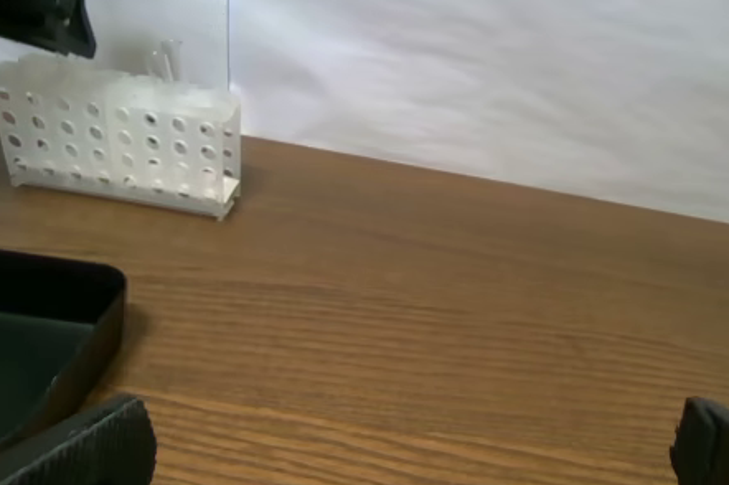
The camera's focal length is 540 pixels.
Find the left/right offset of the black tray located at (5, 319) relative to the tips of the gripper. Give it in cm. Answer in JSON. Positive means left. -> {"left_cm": 24.7}
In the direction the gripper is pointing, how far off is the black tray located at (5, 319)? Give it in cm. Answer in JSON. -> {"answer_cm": 19.0}
